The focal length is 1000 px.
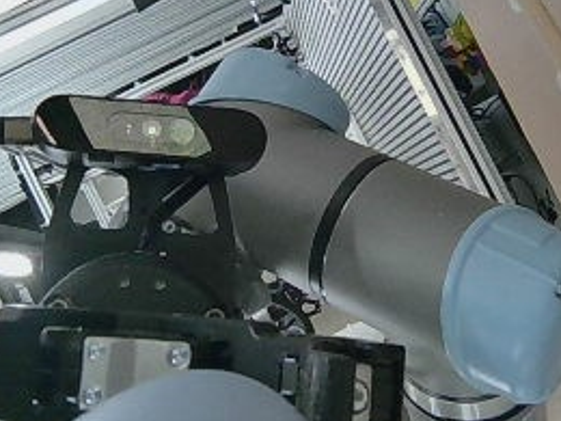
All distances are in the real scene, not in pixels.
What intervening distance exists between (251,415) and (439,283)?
300 mm

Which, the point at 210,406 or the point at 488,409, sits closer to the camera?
the point at 210,406

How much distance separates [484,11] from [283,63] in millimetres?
746

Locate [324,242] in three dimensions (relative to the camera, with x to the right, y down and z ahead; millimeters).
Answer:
(22, 16, 488)

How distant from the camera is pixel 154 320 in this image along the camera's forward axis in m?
0.285

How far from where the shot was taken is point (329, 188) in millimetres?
489

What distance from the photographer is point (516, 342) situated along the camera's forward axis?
44.6cm

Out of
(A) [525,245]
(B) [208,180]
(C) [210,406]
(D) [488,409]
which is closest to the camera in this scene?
(C) [210,406]

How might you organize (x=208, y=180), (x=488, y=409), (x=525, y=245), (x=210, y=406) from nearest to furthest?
(x=210, y=406)
(x=208, y=180)
(x=525, y=245)
(x=488, y=409)

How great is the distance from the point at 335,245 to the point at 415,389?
11.8cm

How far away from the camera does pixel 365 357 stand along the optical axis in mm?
278

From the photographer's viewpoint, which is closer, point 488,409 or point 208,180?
point 208,180

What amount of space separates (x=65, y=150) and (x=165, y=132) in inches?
1.45

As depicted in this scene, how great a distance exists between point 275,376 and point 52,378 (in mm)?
60

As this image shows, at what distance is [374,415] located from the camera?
27.8 cm

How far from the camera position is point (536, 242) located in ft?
1.492

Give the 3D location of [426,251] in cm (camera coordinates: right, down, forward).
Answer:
(6.8, 1.9, 46.7)

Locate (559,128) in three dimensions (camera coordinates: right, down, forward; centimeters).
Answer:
(33.5, -9.9, 118.7)

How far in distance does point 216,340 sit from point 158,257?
3.69 inches

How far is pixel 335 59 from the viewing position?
101.26 inches

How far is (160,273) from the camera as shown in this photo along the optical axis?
36.0cm

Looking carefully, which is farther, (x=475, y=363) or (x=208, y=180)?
(x=475, y=363)

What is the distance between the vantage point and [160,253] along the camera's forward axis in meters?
0.379
